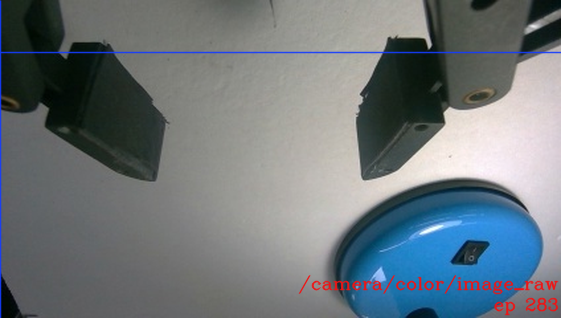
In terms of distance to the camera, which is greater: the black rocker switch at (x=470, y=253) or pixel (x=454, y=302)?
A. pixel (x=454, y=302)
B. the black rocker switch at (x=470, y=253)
A
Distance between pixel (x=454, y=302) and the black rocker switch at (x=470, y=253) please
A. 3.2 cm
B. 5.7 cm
B
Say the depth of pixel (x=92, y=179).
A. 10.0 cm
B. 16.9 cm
B
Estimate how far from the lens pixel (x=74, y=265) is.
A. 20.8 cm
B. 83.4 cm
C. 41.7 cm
A
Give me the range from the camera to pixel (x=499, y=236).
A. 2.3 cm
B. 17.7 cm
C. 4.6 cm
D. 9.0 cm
B
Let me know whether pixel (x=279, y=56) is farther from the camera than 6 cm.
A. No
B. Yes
B
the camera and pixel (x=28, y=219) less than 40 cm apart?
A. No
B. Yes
B
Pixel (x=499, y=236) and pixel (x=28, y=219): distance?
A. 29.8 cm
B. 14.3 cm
A
